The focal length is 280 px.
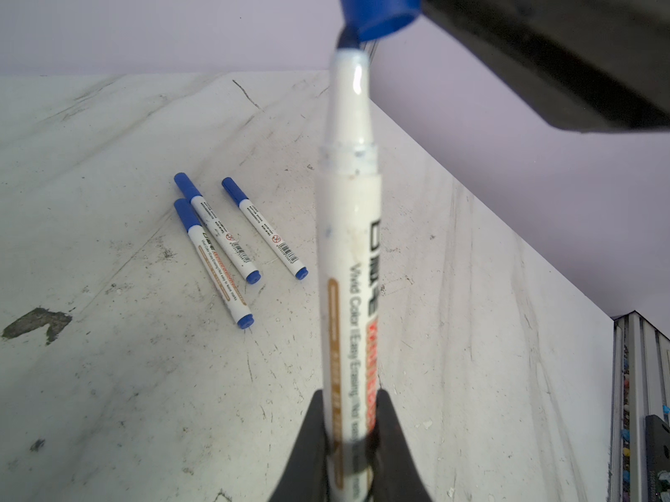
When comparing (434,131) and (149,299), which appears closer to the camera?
(149,299)

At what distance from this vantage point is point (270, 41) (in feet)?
1.58

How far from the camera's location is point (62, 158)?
0.933 feet

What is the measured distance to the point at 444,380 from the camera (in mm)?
285

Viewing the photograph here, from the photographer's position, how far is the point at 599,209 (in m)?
0.45

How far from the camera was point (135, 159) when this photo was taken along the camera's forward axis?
0.31m

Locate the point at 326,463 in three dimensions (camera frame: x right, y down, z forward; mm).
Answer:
(-2, 44, 63)

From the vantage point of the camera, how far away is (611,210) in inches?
17.53

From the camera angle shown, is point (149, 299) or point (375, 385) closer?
point (375, 385)

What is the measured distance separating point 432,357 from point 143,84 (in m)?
0.47

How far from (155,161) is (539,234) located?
0.63m

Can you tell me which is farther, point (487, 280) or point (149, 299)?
point (487, 280)

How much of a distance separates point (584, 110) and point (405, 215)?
360mm

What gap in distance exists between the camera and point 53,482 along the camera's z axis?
6.74 inches

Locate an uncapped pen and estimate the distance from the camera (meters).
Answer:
[350, 226], 0.054 meters

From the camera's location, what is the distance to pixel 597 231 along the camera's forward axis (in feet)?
1.53

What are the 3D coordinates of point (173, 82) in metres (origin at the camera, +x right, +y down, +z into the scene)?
(-0.220, -0.217, 0.403)

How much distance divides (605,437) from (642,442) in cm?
6.8
